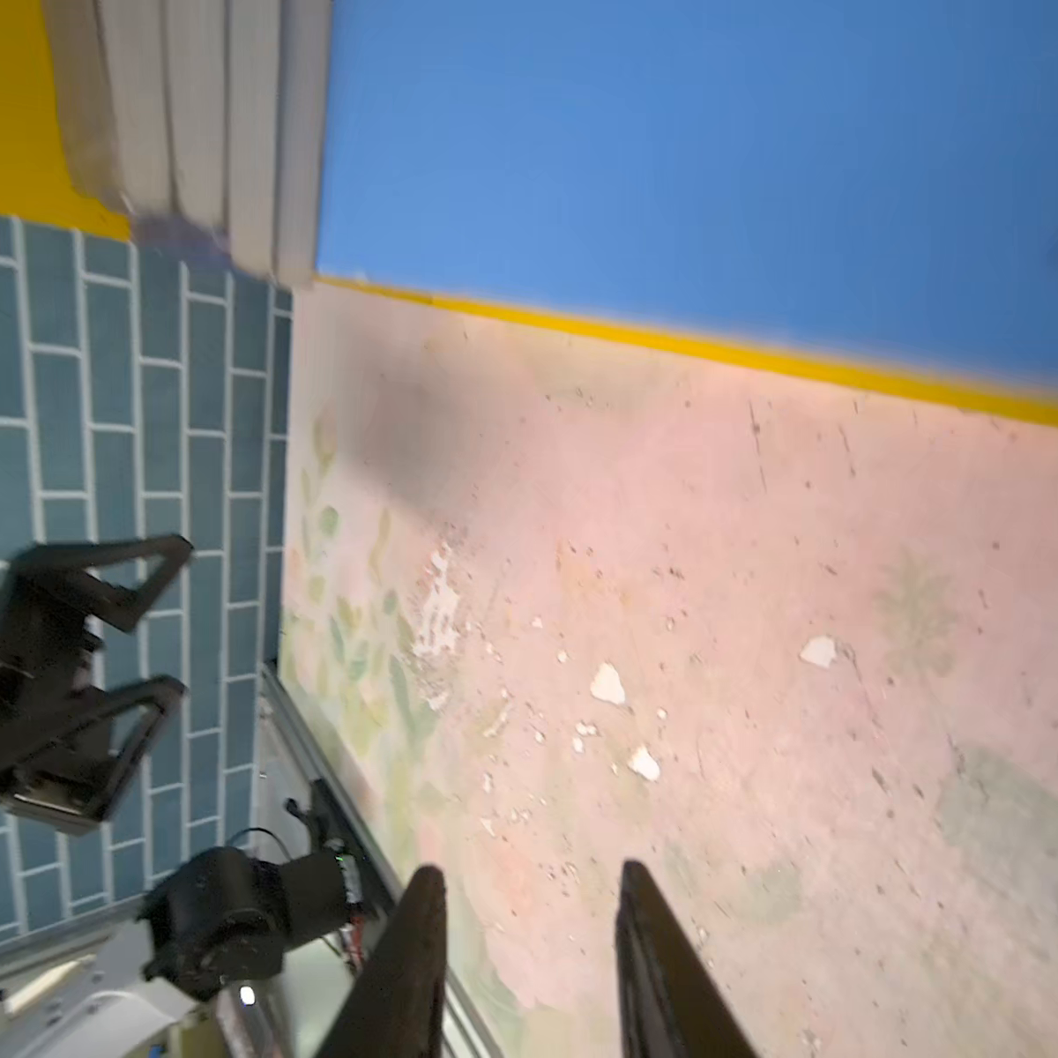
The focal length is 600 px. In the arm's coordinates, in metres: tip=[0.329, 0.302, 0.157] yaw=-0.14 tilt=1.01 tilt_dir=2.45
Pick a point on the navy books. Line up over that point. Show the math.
Navy books: pixel (207, 121)
Spot straight below the gripper: (895, 727)
Gap right in the image ≈ -0.054 m
Gap up in the image ≈ 0.130 m
Image right, in the arm's axes = (cos(yaw), sin(yaw)) = (cos(-0.14), sin(-0.14)) = (0.990, -0.140)
Image up, in the arm's axes = (-sin(yaw), cos(yaw)) = (0.140, 0.990)
Move = gap right × image right + gap up × image up = -0.054 × (0.990, -0.140) + 0.130 × (0.140, 0.990) = (-0.035, 0.136) m
Target = tip + move = (0.329, 0.302) + (-0.035, 0.136) = (0.294, 0.438) m
Distance to move = √((-0.035)² + 0.136²) = 0.140 m
Already lined up (within 0.02 m)? 0.140 ≥ 0.02, so no
